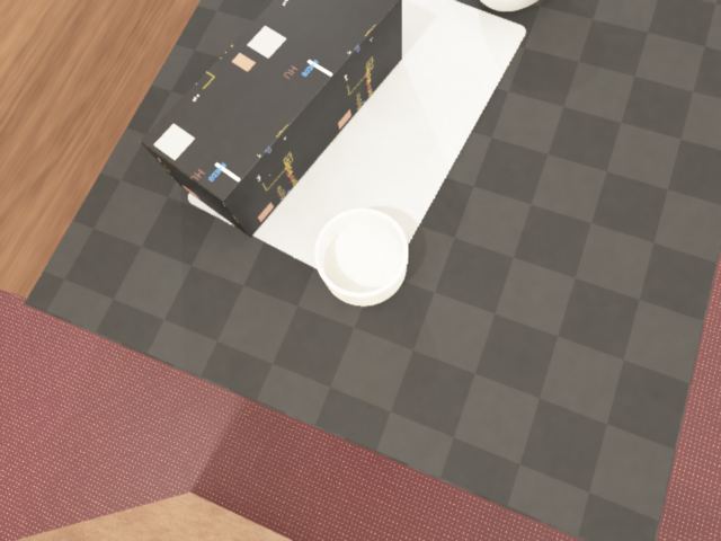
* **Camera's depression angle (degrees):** 72
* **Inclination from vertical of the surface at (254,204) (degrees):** 0
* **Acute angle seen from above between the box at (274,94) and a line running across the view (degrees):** 53
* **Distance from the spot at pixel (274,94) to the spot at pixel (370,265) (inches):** 6
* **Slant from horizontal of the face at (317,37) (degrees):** 0
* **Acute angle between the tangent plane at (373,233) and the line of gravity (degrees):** 90
